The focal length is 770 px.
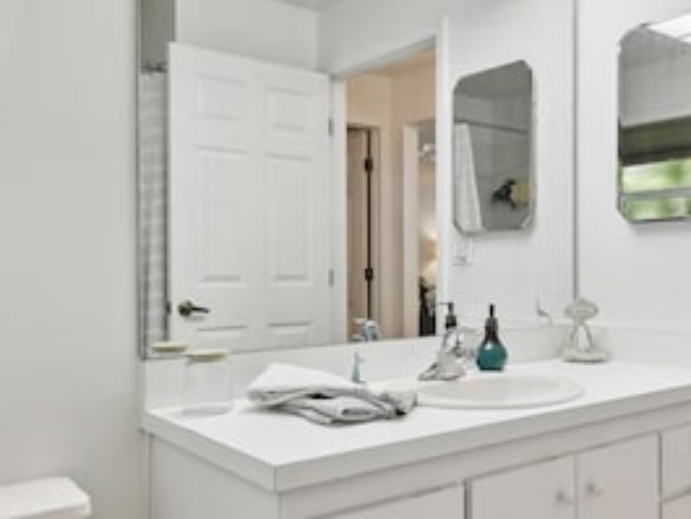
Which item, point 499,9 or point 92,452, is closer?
point 92,452

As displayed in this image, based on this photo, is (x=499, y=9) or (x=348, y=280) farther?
(x=499, y=9)

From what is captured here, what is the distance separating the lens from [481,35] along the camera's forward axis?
247 cm

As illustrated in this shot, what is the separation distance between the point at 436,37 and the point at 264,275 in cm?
96

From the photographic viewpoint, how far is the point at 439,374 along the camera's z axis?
6.83 ft

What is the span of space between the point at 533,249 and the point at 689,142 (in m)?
0.59

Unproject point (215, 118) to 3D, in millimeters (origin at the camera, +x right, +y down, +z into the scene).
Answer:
(-300, -330, 1852)

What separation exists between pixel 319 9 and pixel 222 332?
0.87 metres

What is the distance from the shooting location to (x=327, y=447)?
4.38ft

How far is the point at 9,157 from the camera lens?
1.57 m

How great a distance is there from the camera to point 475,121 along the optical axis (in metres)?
2.46

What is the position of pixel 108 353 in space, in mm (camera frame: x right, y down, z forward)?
(-496, 200, 1668)

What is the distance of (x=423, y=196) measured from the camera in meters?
2.29

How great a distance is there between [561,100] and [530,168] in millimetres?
256

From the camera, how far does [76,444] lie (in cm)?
162

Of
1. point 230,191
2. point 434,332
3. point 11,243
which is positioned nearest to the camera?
point 11,243

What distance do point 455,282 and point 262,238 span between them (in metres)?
0.71

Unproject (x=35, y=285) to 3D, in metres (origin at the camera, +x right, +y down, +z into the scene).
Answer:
(-0.61, 0.05, 1.59)

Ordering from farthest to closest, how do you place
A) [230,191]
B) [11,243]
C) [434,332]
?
[434,332] → [230,191] → [11,243]

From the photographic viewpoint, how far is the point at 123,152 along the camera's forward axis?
66.9 inches

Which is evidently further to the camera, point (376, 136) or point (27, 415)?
point (376, 136)

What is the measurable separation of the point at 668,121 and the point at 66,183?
5.65ft

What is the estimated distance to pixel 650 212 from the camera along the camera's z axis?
2338mm
